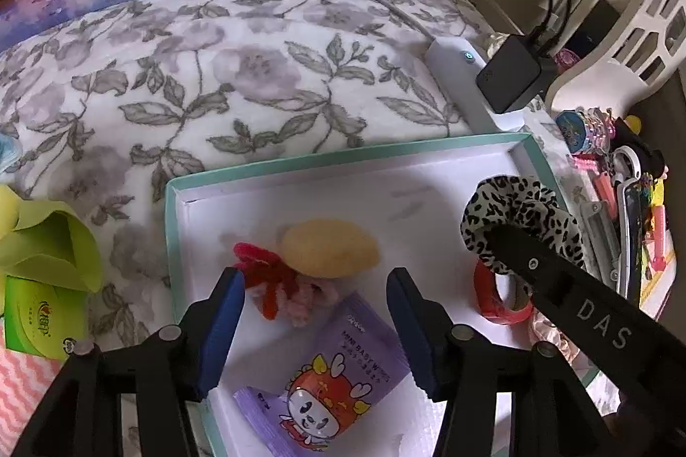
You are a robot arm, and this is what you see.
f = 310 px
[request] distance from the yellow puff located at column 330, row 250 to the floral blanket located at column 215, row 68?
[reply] about 18 centimeters
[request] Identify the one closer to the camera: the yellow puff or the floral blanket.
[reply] the yellow puff
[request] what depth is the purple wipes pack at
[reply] about 13 centimeters
